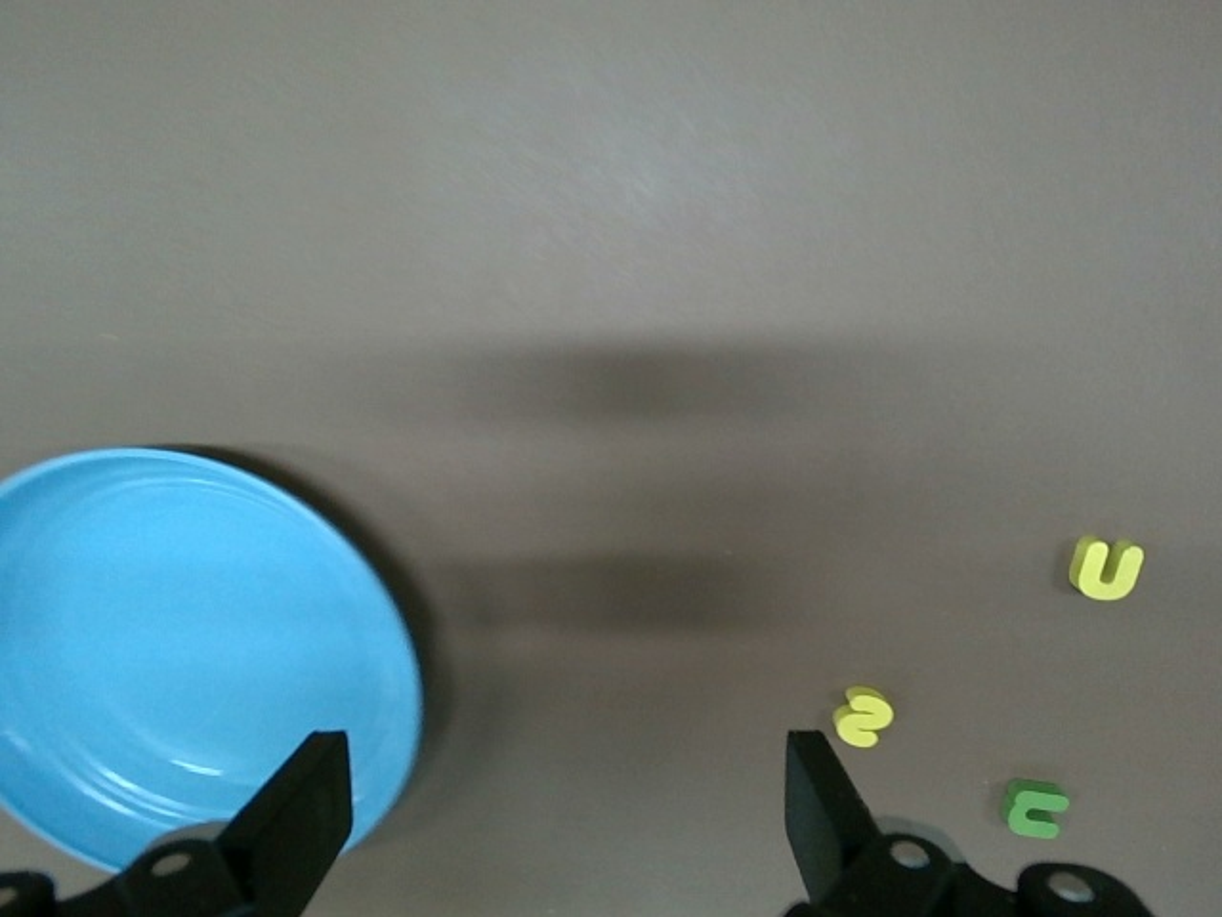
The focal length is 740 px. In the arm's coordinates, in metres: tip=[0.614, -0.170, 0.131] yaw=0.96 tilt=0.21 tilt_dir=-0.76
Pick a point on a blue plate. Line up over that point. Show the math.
Blue plate: pixel (189, 650)
Going straight down, the gripper lands at: (601, 521)
Offset right in the picture ≈ -0.177 m
Offset up in the picture ≈ -0.056 m
Picture right, in the arm's axes = (cos(yaw), sin(yaw)) = (cos(0.96), sin(0.96)) = (0.574, 0.819)
Picture up, in the arm's axes = (-sin(yaw), cos(yaw)) = (-0.819, 0.574)
Move = offset right × picture right + offset up × picture up = -0.177 × (0.574, 0.819) + (-0.056) × (-0.819, 0.574) = (-0.056, -0.177) m
Goal = tip + move = (0.614, -0.170) + (-0.056, -0.177) = (0.558, -0.347) m
Length of the move = √((-0.056)² + (-0.177)²) = 0.186 m
Already lined up (within 0.02 m)? 0.186 ≥ 0.02, so no
